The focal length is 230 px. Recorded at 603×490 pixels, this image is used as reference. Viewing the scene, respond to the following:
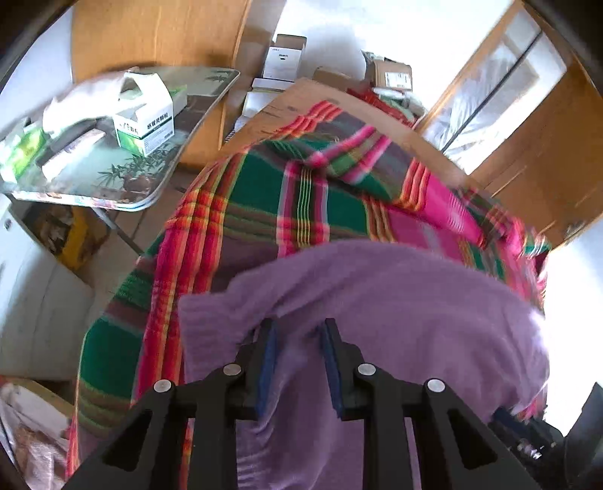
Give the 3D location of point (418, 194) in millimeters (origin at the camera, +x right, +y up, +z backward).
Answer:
(128, 75, -215)

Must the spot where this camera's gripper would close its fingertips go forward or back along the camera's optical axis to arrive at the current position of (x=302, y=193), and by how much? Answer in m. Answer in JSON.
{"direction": "forward", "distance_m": 0.042}

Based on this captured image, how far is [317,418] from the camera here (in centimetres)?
10.1

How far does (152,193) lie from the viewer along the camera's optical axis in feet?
0.90

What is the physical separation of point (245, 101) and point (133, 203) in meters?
0.94

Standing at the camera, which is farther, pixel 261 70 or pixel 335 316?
pixel 261 70

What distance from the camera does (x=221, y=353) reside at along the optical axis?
102 mm

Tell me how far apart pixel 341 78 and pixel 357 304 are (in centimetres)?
106.2

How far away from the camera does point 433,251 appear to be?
0.682 feet

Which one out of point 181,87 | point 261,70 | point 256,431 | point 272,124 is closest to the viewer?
point 256,431

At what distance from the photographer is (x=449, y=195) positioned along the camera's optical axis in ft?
0.83

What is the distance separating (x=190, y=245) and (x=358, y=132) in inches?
9.15

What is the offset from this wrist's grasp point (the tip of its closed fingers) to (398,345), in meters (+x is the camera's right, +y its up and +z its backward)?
(0.063, -0.017, -0.001)

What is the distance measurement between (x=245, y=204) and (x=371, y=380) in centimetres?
12.7

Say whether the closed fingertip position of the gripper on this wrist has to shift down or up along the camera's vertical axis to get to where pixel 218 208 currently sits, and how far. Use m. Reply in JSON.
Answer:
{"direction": "up", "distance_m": 0.070}

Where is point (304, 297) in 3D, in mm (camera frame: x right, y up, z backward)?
(3, -18, -127)

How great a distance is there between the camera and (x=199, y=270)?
4.85 inches

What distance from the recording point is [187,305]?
0.342 ft

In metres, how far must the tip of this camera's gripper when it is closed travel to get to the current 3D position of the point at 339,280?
0.04

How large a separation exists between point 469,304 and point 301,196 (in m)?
0.18

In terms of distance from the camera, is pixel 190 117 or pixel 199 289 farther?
pixel 190 117

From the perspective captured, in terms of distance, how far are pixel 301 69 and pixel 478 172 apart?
1654 mm

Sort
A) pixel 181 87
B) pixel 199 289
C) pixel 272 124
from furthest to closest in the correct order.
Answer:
pixel 181 87
pixel 272 124
pixel 199 289

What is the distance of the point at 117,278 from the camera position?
25.58 inches

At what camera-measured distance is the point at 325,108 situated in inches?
9.88

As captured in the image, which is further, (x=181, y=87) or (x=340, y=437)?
(x=181, y=87)

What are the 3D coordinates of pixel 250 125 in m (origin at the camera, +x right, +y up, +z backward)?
(-0.051, 0.147, -0.209)
